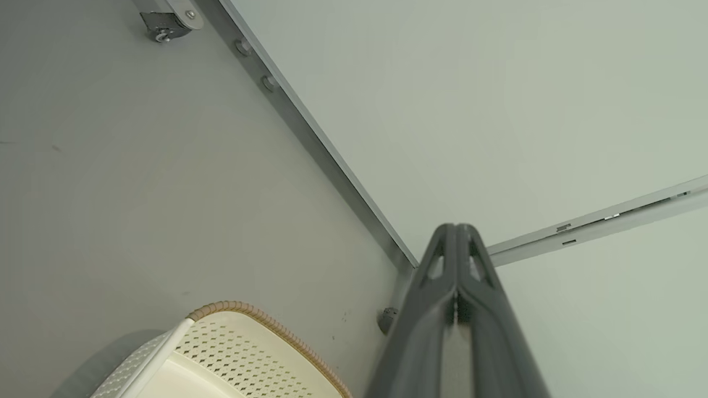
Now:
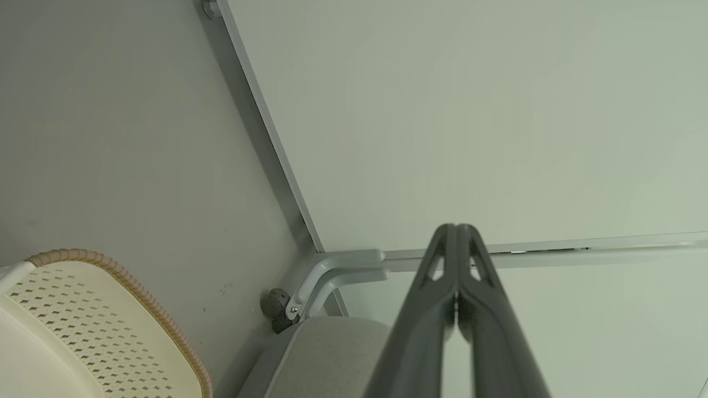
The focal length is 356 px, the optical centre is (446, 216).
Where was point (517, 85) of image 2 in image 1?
[557, 49]
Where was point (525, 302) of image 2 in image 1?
[632, 267]
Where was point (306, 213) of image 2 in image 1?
[395, 234]
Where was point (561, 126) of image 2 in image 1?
[616, 74]
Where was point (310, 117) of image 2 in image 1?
[375, 146]
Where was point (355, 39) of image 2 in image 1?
[393, 63]
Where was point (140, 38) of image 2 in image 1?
[224, 125]
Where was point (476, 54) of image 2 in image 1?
[507, 35]
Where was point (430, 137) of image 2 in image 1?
[486, 130]
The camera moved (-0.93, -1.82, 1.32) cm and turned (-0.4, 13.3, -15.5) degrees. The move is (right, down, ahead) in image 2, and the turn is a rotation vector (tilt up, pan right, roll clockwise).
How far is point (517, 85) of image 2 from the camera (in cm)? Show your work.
Same point in image 1: (557, 49)
Lens distortion: small
With the camera's turn undone = (557, 49) rotated by (0.4, -13.3, 15.5) degrees = (510, 79)
Parallax in x = 510 - 517 = -7 px, too small to triangulate
Depth ≈ 66.9 cm
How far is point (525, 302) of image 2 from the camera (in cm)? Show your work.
Same point in image 1: (632, 267)
Lens distortion: small
With the camera's turn undone = (632, 267) rotated by (0.4, -13.3, 15.5) degrees = (520, 294)
Parallax in y = 294 - 302 = -8 px, too small to triangulate
Depth ≈ 99.5 cm
